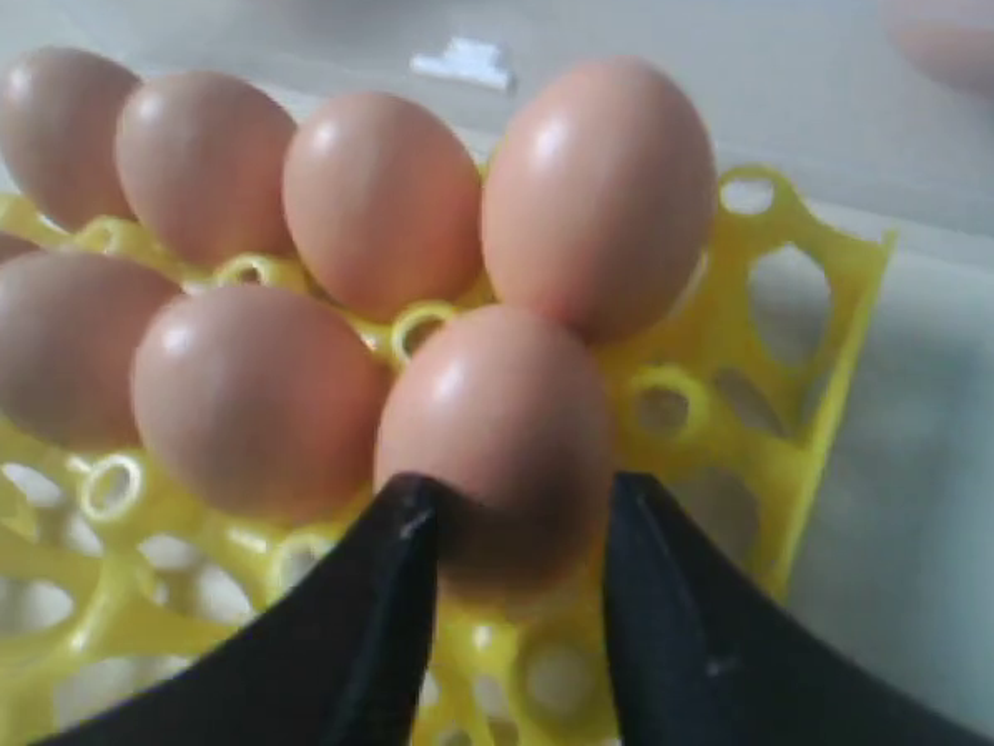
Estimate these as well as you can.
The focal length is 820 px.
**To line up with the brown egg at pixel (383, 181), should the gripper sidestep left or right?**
Left.

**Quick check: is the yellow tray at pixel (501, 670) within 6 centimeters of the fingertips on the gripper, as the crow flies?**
Yep.

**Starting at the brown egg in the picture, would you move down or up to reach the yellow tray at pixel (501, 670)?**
Down.

